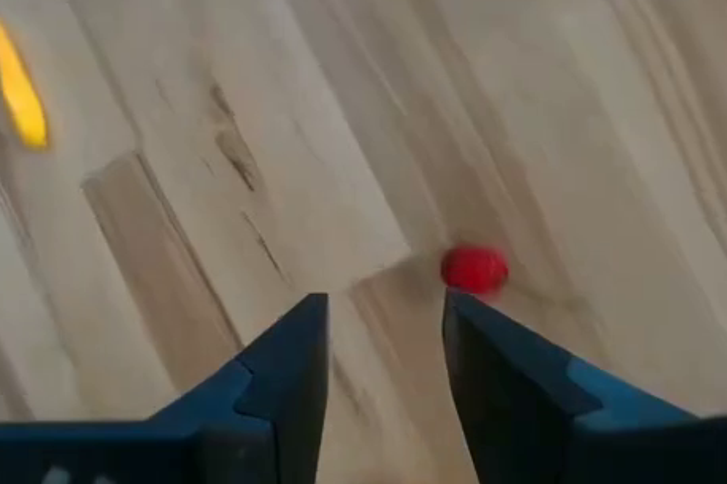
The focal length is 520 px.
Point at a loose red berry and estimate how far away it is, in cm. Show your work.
Pixel: (473, 268)
Endpoints: (440, 264), (509, 275)
Apparent span = √((509 − 440)² + (275 − 264)²) = 70 px
Physical span ≈ 2.7 cm
Distance = focal length × physical span ÷ apparent span = 520 × 2.7 ÷ 70 = 20.1 cm
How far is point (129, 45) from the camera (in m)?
0.24
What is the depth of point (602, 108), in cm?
18.8
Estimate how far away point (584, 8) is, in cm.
18.8
